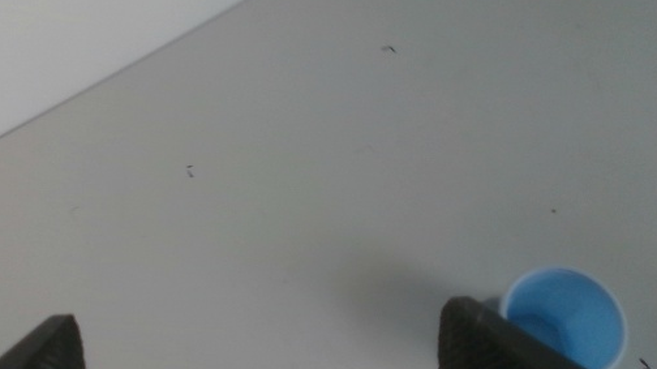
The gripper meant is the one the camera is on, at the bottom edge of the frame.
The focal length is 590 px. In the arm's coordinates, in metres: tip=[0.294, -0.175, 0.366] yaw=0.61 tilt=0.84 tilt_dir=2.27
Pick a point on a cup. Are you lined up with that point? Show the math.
Cup: at (558, 304)
Where the gripper would land if lowered straight down: below the image
Gap right in the image ≈ 0.174 m
Gap up in the image ≈ 0.090 m
Image right, in the arm's axes = (cos(yaw), sin(yaw)) = (cos(0.61), sin(0.61)) = (0.820, 0.573)
Image up, in the arm's axes = (-sin(yaw), cos(yaw)) = (-0.573, 0.820)
Move = gap right × image right + gap up × image up = 0.174 × (0.820, 0.573) + 0.090 × (-0.573, 0.820) = (0.091, 0.174) m
New position = tip + move = (0.294, -0.175) + (0.091, 0.174) = (0.385, -0.001) m
Length of the move = √(0.091² + 0.174²) = 0.196 m
Lined up (within 0.02 m)? 0.196 ≥ 0.02, so no
